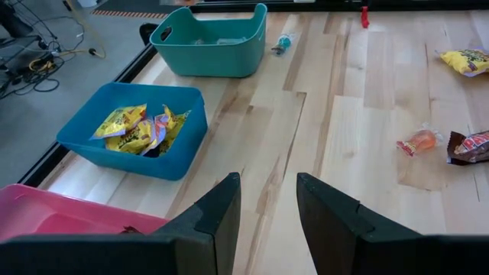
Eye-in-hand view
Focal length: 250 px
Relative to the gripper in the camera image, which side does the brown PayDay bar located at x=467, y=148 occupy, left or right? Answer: Right
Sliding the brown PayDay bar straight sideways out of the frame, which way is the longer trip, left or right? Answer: Left
